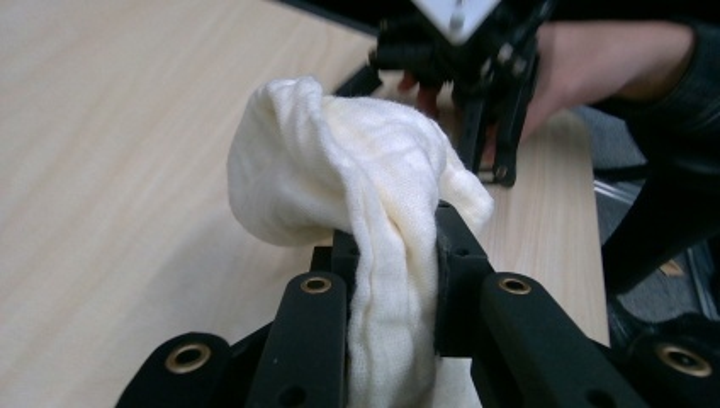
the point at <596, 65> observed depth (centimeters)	23
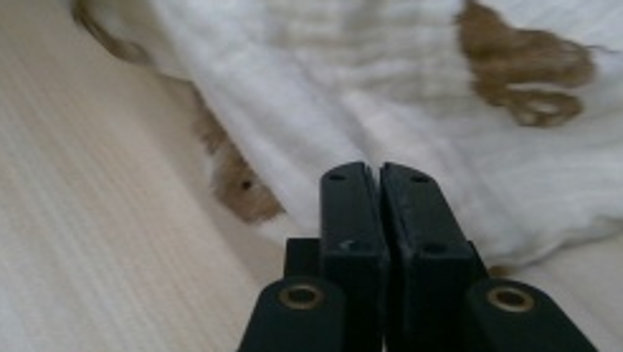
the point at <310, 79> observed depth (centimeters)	12
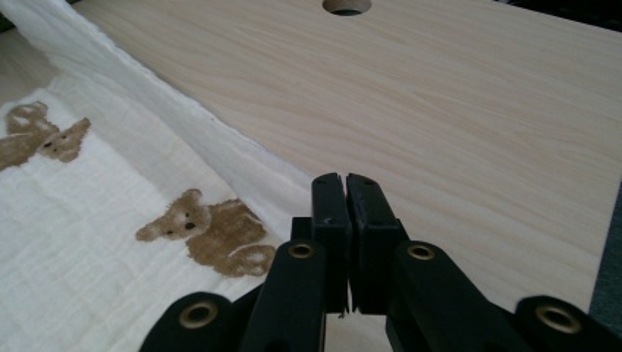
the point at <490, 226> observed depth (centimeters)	17
